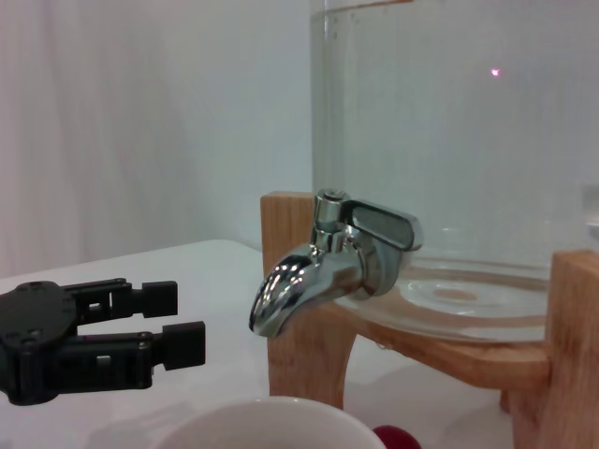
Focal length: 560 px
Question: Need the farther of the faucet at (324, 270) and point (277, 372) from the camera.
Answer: point (277, 372)

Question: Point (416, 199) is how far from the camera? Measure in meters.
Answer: 0.23

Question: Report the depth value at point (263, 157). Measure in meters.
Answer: 0.65

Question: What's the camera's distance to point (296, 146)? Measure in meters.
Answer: 0.60

